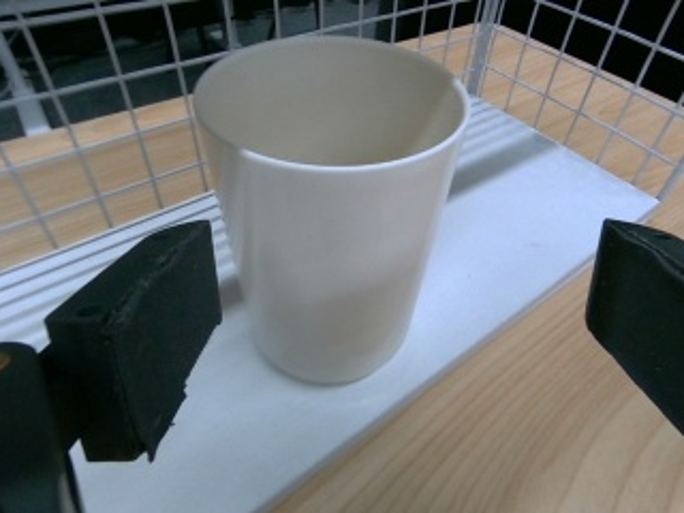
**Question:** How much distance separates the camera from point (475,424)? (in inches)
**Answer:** ~7 in.

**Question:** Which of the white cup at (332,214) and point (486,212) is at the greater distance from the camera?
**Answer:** Point (486,212).

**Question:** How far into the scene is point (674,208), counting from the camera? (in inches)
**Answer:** ~11 in.

